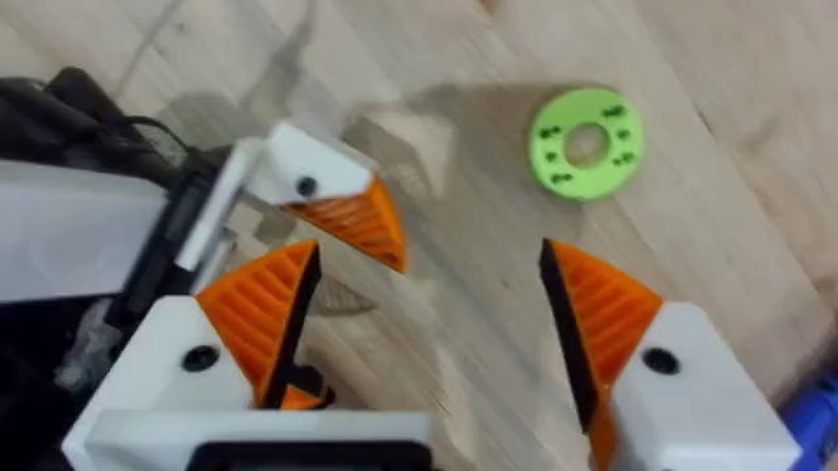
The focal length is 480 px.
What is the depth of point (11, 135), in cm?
21.9
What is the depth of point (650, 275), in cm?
42.7
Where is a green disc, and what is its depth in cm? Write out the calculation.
Location: (597, 106)
Edges: (529, 143), (642, 143)
Apparent size = 642 - 529 = 113 px
Actual size: about 8.8 cm
Distance = focal length * actual size / apparent size = 480 * 8.8 / 113 = 37.4 cm
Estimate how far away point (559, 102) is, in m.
0.374
